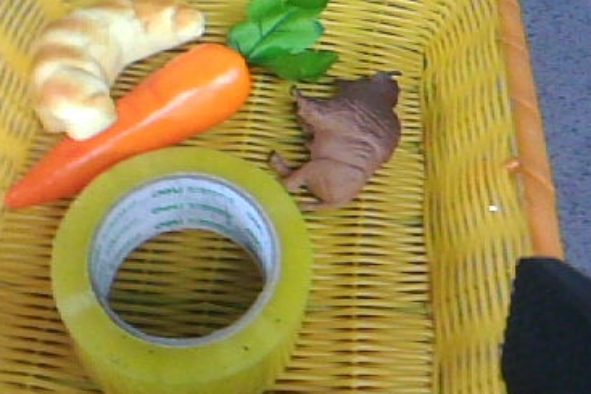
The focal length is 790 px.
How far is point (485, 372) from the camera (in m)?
0.33
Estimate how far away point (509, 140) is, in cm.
37.3
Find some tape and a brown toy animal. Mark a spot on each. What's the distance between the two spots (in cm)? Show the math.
Tape: at (182, 369), depth ≈ 30.9 cm
Brown toy animal: at (345, 139), depth ≈ 40.6 cm
Difference across the image ≈ 11.5 cm
Depth difference = 40.6 - 30.9 = 9.7 cm
Straight-line distance = √(difference across the image² + depth difference²) = √(11.5² + 9.7²) = 15.0 cm
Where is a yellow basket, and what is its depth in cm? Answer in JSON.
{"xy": [466, 69], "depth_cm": 42.4}
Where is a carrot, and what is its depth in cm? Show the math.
Location: (147, 114)
Opposite edges: (5, 199), (245, 62)
Size in the image = √((245 - 5)² + (199 - 62)²) = 276 px
Real size ≈ 14.1 cm
Depth = focal length × real size / size in the image = 790 × 14.1 / 276 = 40.4 cm
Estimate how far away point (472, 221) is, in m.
0.38
